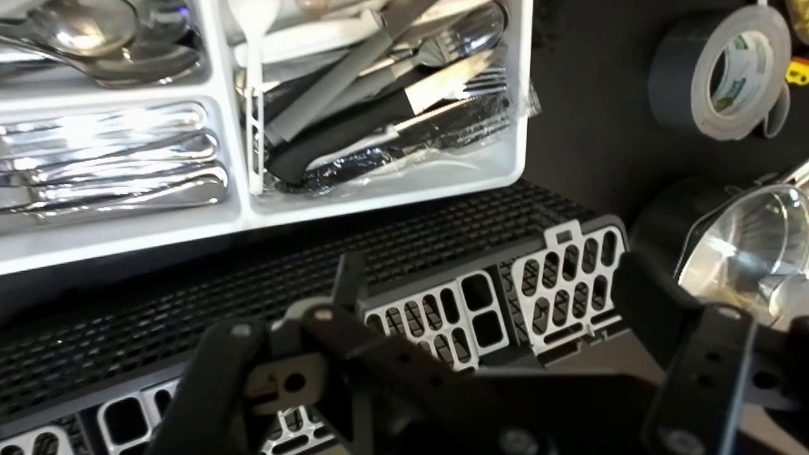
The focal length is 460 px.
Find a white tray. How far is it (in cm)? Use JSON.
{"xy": [249, 217], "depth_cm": 32.3}
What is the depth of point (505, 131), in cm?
37.4
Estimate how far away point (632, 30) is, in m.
0.426
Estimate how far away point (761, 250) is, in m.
0.506
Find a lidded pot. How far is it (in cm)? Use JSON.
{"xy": [752, 246], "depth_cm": 50.8}
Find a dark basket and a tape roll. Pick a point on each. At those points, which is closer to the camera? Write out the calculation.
Dark basket: pixel (411, 246), depth ≈ 34.1 cm
Tape roll: pixel (689, 70), depth ≈ 41.0 cm
Depths: 34.1 < 41.0
Closer to the camera: dark basket
